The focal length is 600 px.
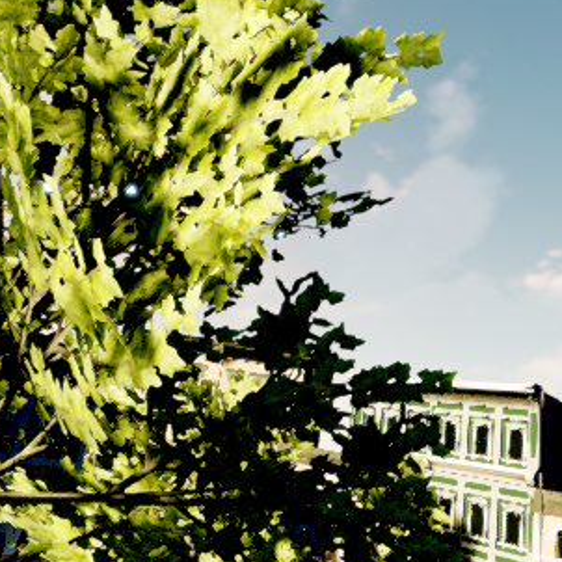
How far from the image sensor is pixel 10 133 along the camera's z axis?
2.34 meters

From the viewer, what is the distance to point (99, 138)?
12.5 ft

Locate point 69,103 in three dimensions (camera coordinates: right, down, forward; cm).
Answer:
(-207, -174, 549)

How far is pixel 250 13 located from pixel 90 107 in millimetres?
1006

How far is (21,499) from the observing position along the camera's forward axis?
13.8 feet

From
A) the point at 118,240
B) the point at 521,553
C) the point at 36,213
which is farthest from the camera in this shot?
the point at 521,553

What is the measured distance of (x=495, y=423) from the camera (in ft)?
105

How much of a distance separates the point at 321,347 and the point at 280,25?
1.82 m

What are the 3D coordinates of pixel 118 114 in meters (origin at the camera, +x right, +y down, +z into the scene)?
(-0.98, -1.00, 3.40)

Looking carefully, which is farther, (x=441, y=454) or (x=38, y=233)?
(x=441, y=454)

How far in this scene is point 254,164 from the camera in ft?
9.69

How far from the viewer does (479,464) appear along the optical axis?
31760 mm

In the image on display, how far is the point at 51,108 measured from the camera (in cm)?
344

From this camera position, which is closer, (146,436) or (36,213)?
(36,213)

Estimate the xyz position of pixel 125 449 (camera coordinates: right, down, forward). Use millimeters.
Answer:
(-8882, 9459, 32947)

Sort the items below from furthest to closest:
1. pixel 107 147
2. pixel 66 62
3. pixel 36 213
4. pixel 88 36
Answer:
pixel 107 147 > pixel 66 62 > pixel 88 36 > pixel 36 213

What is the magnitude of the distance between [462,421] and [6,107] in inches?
1315

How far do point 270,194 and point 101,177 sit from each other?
4.98ft

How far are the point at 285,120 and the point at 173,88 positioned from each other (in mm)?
1178

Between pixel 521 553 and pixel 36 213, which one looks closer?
pixel 36 213

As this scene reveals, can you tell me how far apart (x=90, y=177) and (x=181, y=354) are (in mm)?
1260

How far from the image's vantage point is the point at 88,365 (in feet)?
7.98

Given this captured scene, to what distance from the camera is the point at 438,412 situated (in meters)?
34.1
